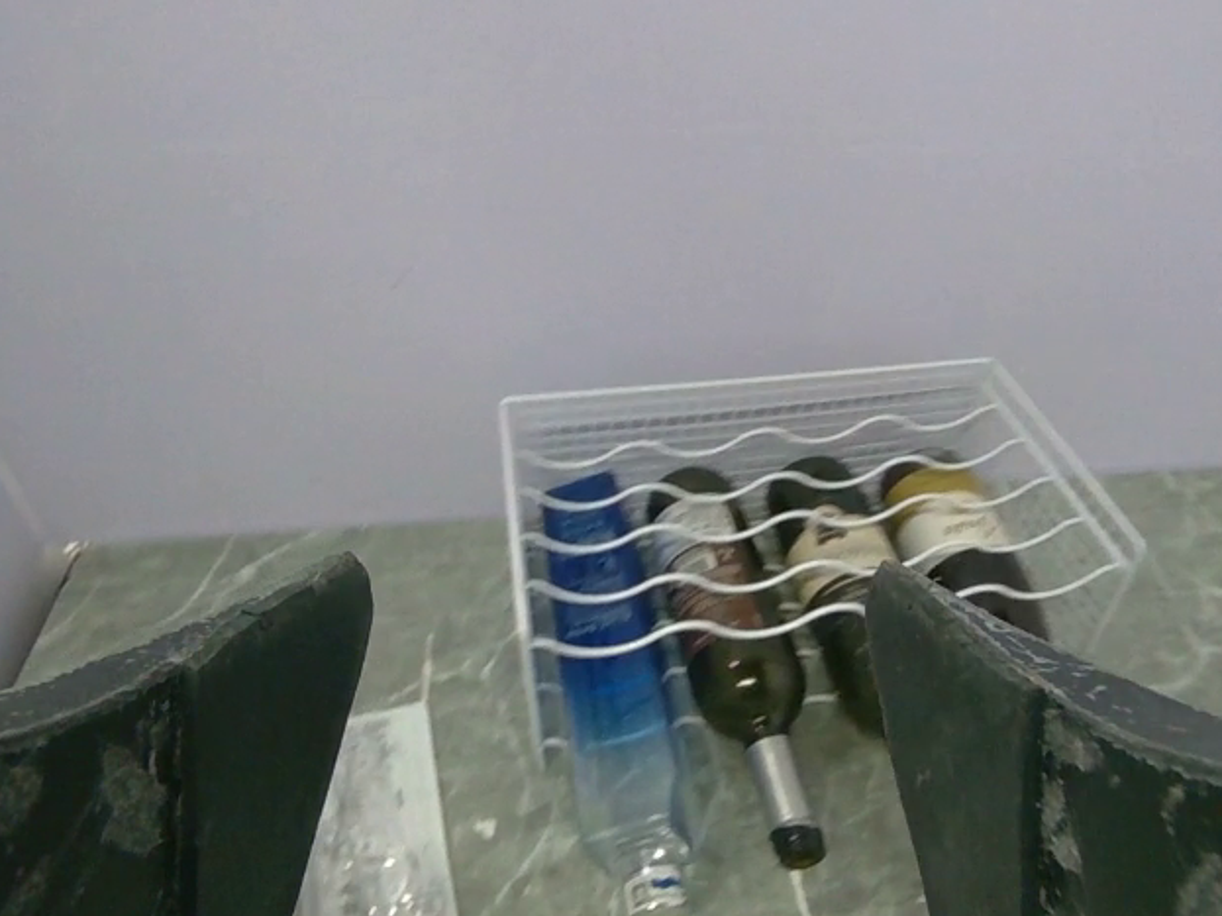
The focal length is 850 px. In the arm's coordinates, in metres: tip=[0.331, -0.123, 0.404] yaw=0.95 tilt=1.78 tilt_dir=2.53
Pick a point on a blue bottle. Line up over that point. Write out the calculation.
Blue bottle: pixel (616, 697)
Going straight down, the gripper lands: below the picture
Offset right in the picture ≈ -0.003 m
Offset up in the picture ≈ 0.201 m
Picture right, in the arm's axes = (cos(yaw), sin(yaw)) = (cos(0.95), sin(0.95)) = (0.582, 0.813)
Picture up, in the arm's axes = (-sin(yaw), cos(yaw)) = (-0.813, 0.582)
Move = offset right · picture right + offset up · picture up = -0.003 · (0.582, 0.813) + 0.201 · (-0.813, 0.582) = (-0.165, 0.115) m
New position = tip + move = (0.331, -0.123) + (-0.165, 0.115) = (0.166, -0.008) m
Distance to move = √((-0.165)² + 0.115²) = 0.201 m
Lined up before the move (within 0.02 m)? 0.201 ≥ 0.02, so no
